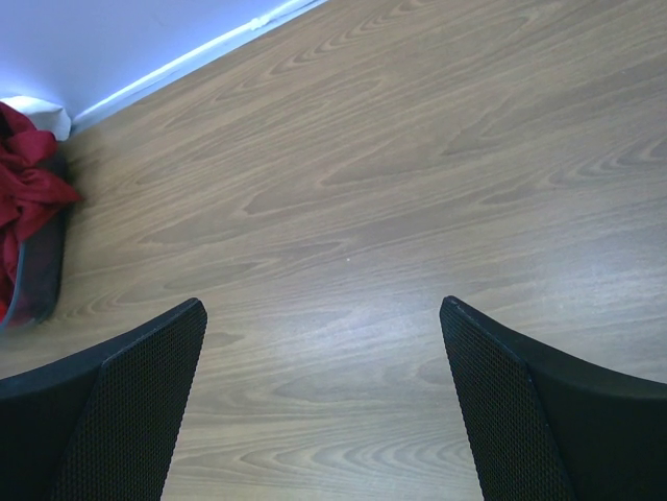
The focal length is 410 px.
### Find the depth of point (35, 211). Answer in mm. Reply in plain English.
Point (35, 211) appears at a camera distance of 578 millimeters.

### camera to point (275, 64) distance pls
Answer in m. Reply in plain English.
Seen from the camera, point (275, 64) lies at a depth of 0.518 meters.

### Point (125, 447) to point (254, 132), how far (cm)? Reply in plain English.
From point (125, 447) to point (254, 132) it is 46.6 centimeters.

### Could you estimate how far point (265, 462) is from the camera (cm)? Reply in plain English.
The estimated depth of point (265, 462) from the camera is 42.7 centimeters.

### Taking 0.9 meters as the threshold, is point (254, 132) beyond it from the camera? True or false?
false

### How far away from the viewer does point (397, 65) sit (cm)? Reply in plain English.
In this image, the depth of point (397, 65) is roughly 43.7 centimeters.

